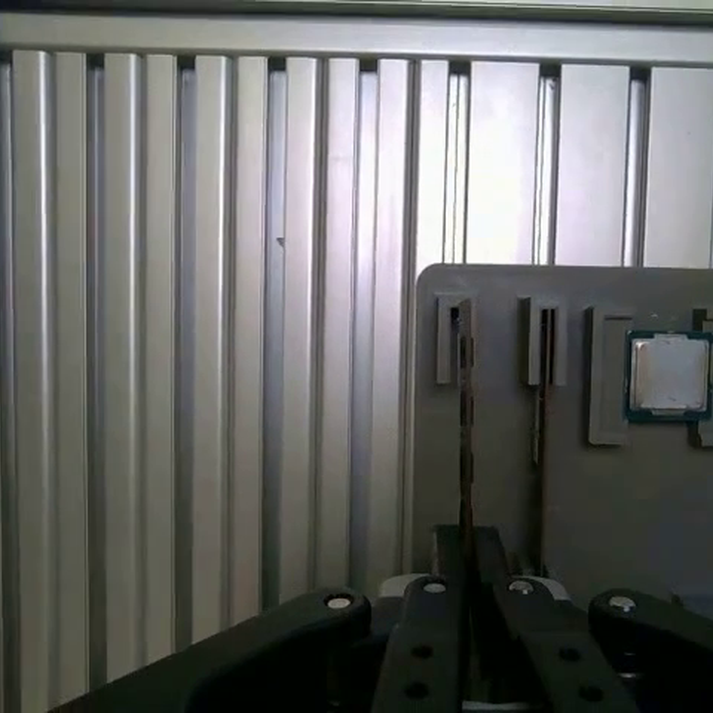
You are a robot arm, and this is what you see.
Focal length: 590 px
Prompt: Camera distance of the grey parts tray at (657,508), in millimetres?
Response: 255mm

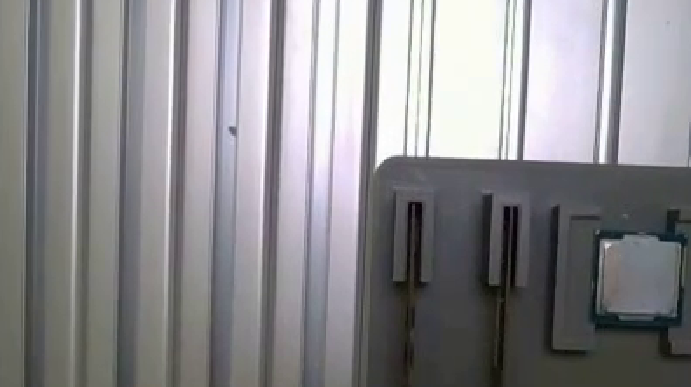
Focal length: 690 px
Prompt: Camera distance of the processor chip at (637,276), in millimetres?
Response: 268mm

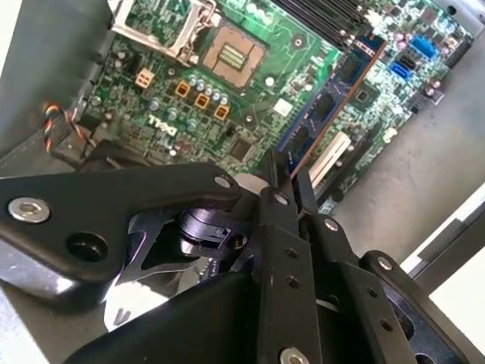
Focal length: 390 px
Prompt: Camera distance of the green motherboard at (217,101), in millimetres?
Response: 335mm

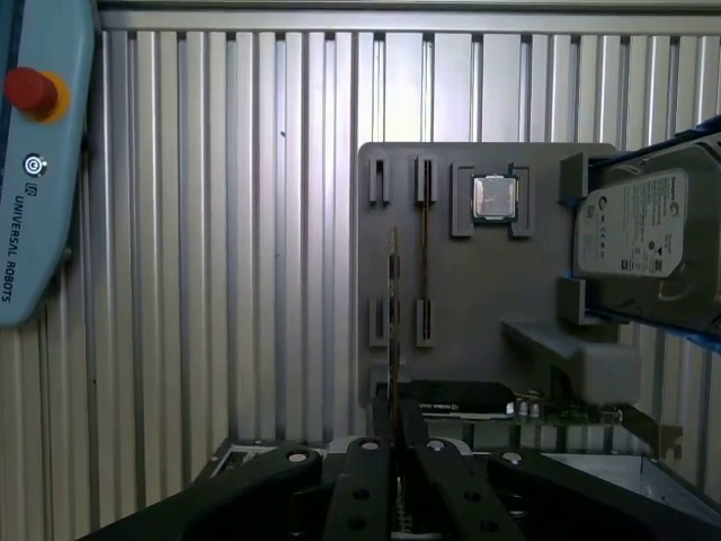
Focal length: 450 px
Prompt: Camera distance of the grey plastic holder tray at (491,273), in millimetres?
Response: 355mm

